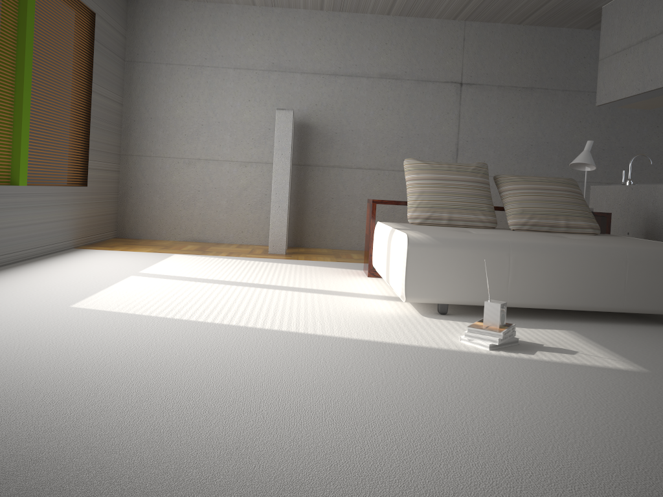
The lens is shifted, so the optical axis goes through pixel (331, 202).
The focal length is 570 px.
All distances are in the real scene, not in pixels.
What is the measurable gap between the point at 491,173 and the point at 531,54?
5.52 feet

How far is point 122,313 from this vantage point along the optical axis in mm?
3289

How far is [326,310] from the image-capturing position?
3.70m

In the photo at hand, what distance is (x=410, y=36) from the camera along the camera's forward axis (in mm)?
7616

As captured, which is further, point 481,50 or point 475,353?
point 481,50

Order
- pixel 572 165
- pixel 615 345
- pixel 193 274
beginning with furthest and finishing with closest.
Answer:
pixel 572 165, pixel 193 274, pixel 615 345

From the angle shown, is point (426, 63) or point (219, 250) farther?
point (426, 63)

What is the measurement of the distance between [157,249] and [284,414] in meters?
4.87

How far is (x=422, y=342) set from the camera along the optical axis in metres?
3.02

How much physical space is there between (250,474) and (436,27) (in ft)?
23.0

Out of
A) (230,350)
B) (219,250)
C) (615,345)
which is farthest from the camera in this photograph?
(219,250)

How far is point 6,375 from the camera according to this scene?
2174mm

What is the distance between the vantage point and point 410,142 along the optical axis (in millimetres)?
7651

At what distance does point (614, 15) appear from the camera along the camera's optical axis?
6.53 m

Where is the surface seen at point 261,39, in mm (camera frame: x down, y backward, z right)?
(-2153, -7528, -915)

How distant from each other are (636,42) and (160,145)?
5.74 meters

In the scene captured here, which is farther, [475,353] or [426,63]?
[426,63]

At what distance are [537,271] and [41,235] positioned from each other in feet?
14.3

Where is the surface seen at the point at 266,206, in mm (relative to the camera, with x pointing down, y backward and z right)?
(45, -7580, -862)

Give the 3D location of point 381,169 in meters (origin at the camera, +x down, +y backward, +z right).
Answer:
(-0.45, -7.64, 0.67)

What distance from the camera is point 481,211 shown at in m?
4.98

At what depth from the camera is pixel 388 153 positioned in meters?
7.64

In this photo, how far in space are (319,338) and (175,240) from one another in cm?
497
